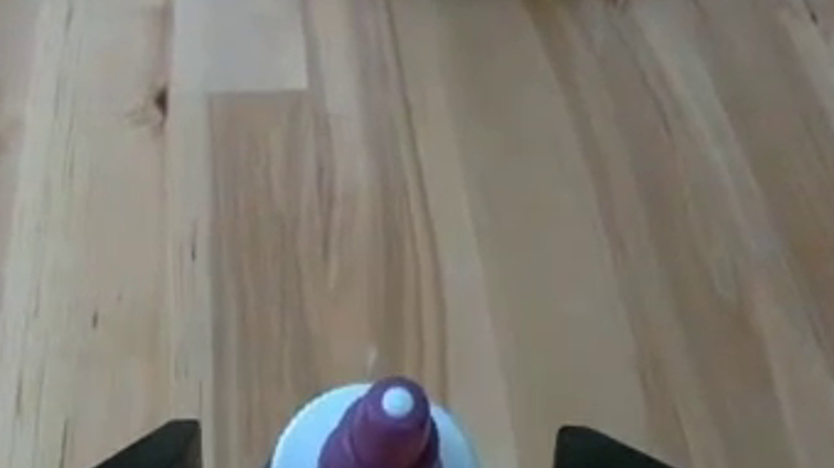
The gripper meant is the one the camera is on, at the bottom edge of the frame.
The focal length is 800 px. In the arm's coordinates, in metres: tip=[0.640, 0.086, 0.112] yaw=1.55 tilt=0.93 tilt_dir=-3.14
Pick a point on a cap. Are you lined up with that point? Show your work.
Cap: at (382, 444)
Spot straight below the gripper: (394, 466)
Error right in the picture ≈ -0.002 m
Error up in the picture ≈ -0.007 m, after correcting for the viewing angle (in raw pixels, the point is above the landing spot)
Picture right, in the arm's axes = (cos(yaw), sin(yaw)) = (cos(1.55), sin(1.55)) = (0.021, 1.000)
Picture up, in the arm's axes = (-sin(yaw), cos(yaw)) = (-1.000, 0.021)
Move = error right * picture right + error up * picture up = -0.002 * (0.021, 1.000) + (-0.007) * (-1.000, 0.021) = (0.007, -0.002) m
New position = tip + move = (0.640, 0.086) + (0.007, -0.002) = (0.647, 0.084) m
Distance to move = sqrt(0.007^2 + (-0.002)^2) = 0.007 m
Lined up (within 0.02 m)? 0.007 < 0.02, so yes
